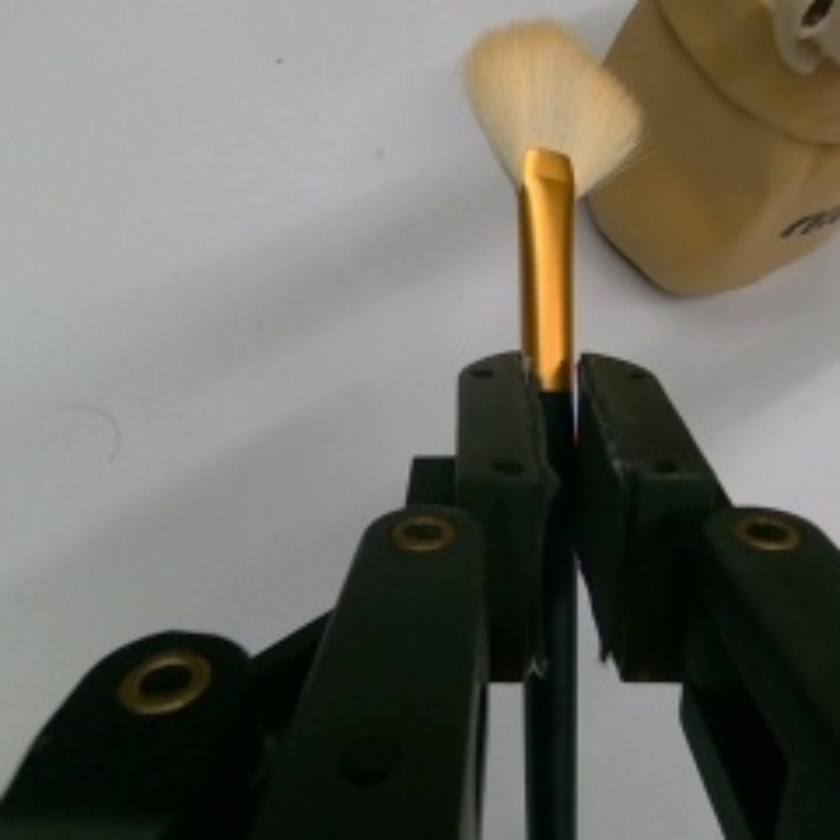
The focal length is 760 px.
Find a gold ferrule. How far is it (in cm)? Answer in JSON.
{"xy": [547, 197], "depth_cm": 10.0}
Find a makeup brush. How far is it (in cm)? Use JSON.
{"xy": [554, 110], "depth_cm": 10.3}
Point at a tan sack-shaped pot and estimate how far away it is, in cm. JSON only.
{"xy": [771, 152], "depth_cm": 15.2}
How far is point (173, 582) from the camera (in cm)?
15.9
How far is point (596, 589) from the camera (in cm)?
8.8
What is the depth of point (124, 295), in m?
0.179
